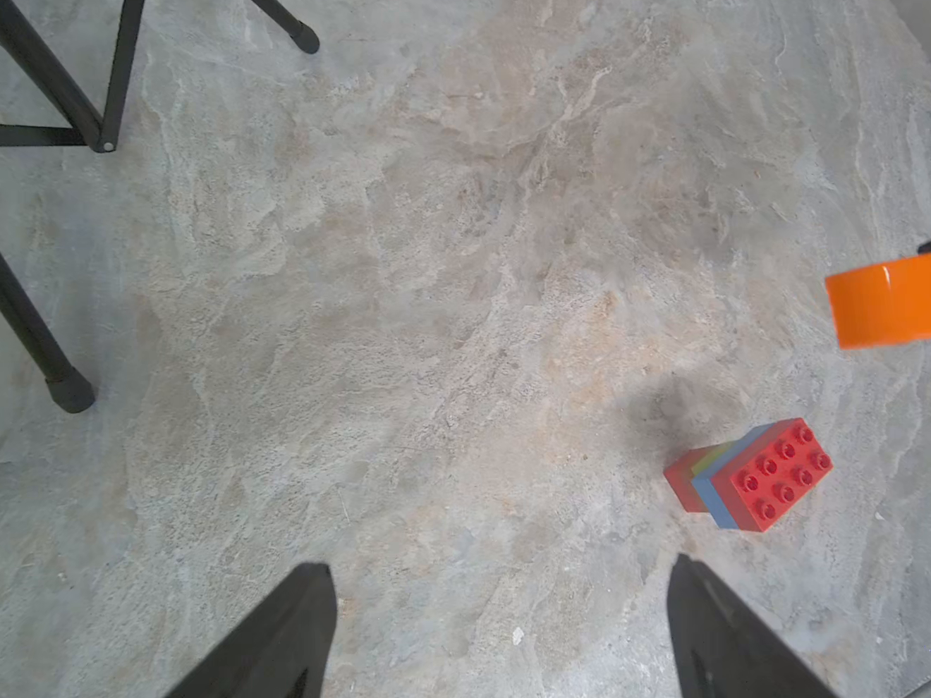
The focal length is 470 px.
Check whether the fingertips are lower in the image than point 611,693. No
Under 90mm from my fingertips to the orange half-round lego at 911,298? No
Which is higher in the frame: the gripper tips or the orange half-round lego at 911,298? The orange half-round lego at 911,298
